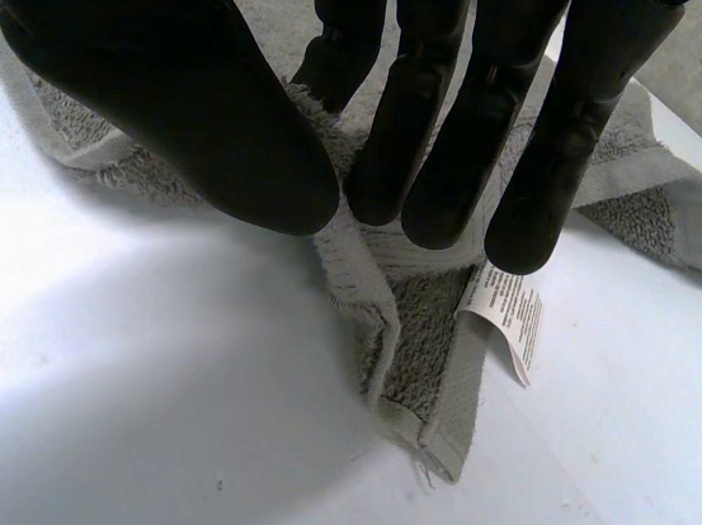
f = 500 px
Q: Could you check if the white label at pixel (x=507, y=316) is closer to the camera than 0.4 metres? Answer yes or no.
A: Yes
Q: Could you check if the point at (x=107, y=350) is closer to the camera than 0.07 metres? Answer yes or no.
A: No
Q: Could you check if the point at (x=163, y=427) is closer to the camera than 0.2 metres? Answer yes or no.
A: Yes
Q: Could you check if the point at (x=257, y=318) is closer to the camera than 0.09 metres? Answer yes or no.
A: No
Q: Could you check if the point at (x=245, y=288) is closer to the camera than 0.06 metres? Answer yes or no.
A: No
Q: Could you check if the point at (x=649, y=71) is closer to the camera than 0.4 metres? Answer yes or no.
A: No
